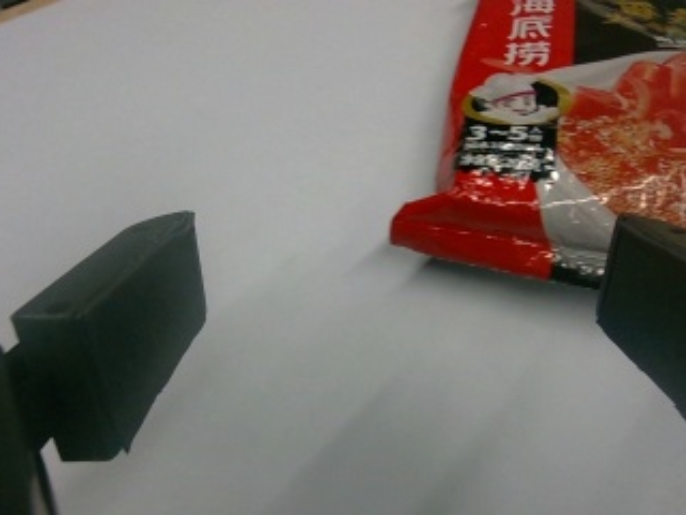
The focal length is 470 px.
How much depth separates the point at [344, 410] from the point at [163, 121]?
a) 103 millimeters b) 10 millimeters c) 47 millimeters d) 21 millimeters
a)

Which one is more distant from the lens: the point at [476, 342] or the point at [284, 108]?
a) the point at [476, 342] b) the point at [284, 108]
b)

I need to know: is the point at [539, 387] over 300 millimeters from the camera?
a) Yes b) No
b)

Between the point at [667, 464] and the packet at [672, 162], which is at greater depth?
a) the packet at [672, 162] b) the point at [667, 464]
a)

